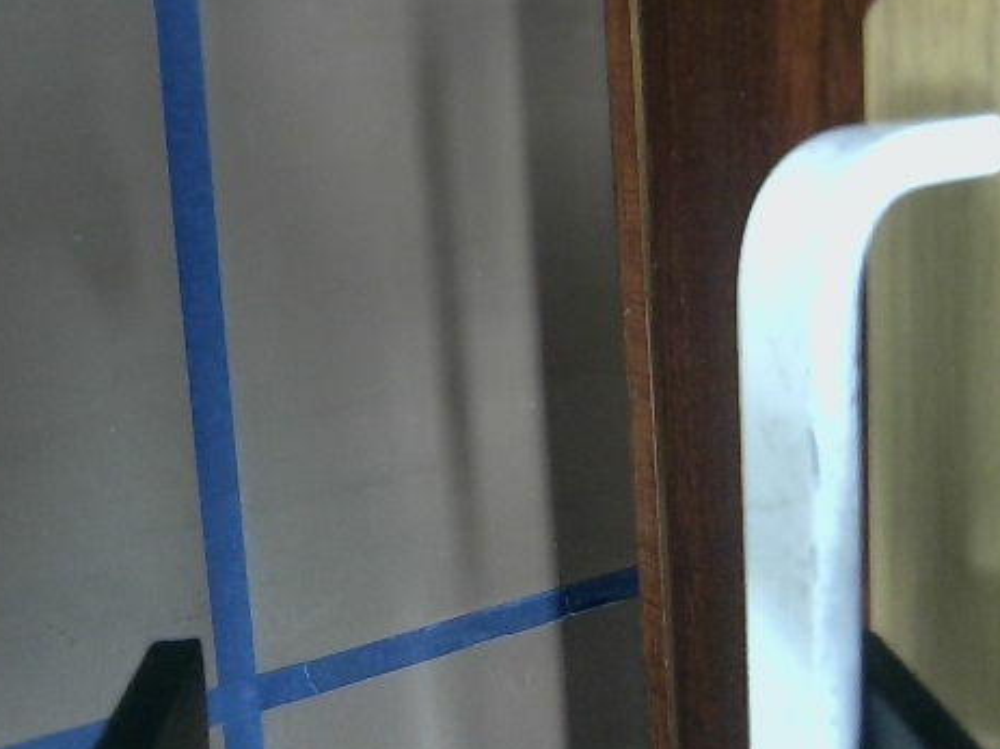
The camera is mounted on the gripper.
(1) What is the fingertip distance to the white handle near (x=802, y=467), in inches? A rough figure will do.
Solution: 2 in.
